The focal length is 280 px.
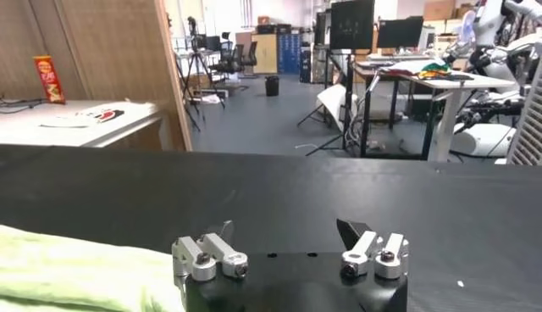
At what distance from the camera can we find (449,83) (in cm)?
131.1

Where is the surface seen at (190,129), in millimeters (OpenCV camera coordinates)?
(-1046, -403, 3570)

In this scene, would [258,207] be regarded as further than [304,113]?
No

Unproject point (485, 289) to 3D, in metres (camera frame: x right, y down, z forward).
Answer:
(0.222, 0.134, 0.287)

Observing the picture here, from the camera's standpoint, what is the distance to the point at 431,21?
5.579 metres

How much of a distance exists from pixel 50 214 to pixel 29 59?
1.795 meters

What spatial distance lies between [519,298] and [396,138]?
9.389 ft

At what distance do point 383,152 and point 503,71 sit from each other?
104.7cm

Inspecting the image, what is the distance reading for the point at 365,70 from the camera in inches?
84.38

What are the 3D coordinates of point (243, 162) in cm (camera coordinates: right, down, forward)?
(-6.2, 0.3, 59.8)

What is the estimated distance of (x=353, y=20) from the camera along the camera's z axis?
6.371 ft

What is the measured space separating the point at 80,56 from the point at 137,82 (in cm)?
29.1

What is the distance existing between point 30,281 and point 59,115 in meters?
1.003

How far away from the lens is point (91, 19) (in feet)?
4.383

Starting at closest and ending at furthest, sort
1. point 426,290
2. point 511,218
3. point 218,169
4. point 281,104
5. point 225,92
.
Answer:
point 426,290
point 511,218
point 218,169
point 281,104
point 225,92

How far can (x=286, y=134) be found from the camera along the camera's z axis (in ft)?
10.612

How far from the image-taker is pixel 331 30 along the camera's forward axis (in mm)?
2076

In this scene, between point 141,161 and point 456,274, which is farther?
point 141,161

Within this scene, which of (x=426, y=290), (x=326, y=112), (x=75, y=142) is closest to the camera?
(x=426, y=290)

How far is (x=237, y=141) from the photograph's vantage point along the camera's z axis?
10.259 feet

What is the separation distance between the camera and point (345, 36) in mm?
2014

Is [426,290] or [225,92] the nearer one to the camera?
[426,290]

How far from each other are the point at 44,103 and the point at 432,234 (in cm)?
160.4
